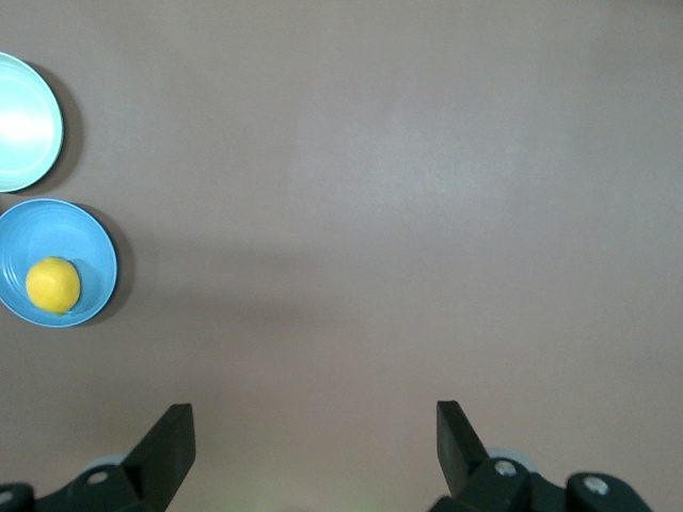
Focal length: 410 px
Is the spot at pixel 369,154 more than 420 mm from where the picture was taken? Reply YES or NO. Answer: YES
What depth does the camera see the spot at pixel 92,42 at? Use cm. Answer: 61.1 cm
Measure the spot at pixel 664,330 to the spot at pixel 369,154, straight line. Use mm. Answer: 548 mm
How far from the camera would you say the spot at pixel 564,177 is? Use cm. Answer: 62.7 cm
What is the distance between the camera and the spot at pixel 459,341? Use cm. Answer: 66.2 cm
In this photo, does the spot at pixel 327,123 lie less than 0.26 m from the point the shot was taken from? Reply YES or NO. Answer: NO
